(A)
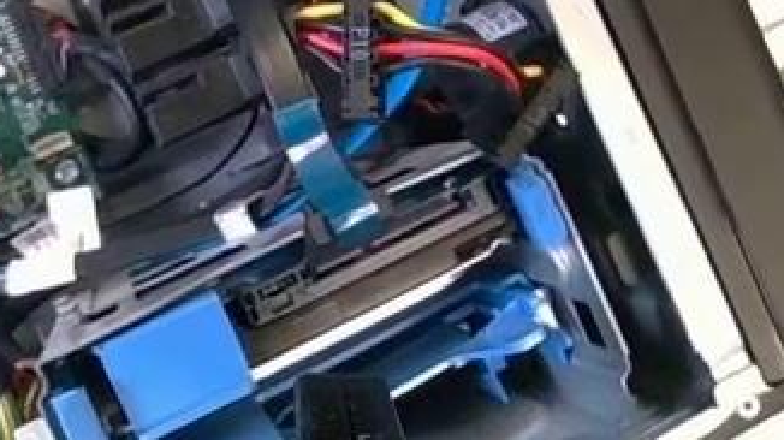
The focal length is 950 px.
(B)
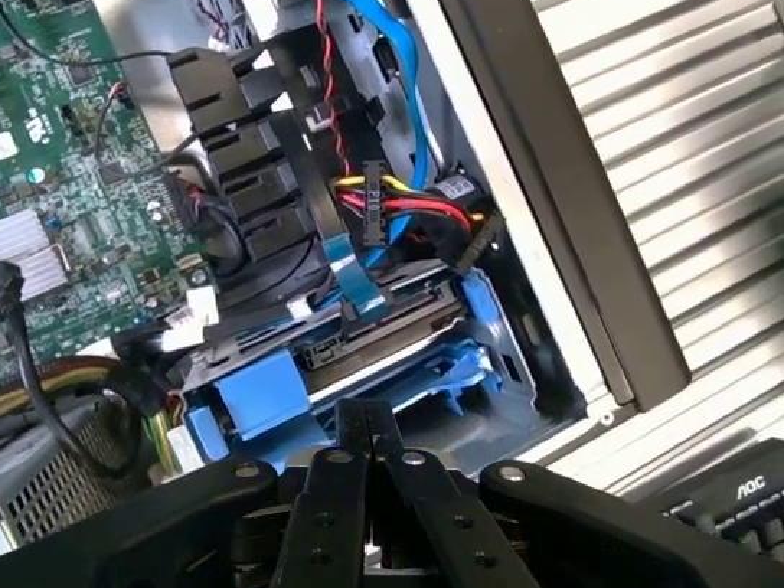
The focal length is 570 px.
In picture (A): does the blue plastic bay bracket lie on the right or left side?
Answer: left
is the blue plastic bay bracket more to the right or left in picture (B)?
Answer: left
